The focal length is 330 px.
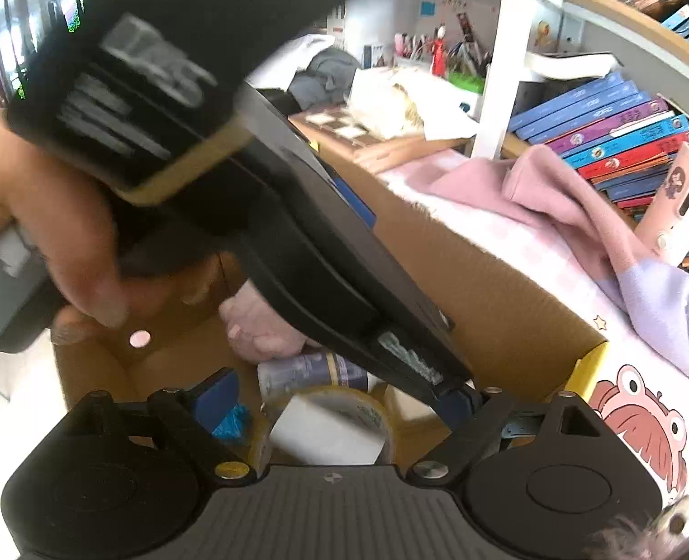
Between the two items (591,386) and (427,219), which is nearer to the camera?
(591,386)

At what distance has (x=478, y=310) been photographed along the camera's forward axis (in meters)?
0.196

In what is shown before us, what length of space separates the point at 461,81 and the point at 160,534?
651mm

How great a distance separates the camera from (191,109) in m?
0.044

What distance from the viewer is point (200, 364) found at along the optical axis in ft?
0.780

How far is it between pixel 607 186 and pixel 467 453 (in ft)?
1.715

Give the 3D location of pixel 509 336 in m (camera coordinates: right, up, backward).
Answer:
(0.099, -0.033, -0.184)

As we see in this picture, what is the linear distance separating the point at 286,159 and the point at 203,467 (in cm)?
6.1

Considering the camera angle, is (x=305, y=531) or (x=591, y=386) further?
(x=591, y=386)

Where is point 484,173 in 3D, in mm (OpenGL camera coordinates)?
(172, 131, -375)

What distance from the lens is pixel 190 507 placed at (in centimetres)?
4.2

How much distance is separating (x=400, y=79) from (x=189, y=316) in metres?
0.331

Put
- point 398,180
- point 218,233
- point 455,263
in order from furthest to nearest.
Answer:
point 398,180 > point 455,263 > point 218,233

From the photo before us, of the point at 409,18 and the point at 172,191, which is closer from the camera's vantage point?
the point at 172,191

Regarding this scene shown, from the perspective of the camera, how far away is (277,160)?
57mm

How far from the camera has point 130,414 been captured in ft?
0.237

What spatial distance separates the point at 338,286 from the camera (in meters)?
0.068

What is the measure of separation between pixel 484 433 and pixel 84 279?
10.3 cm

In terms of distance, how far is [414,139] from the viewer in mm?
427

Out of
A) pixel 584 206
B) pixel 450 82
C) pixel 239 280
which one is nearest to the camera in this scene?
pixel 239 280

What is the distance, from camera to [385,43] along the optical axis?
0.670 metres

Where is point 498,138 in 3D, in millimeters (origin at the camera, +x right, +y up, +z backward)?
(229, 209, -433)

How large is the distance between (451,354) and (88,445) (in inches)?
3.81
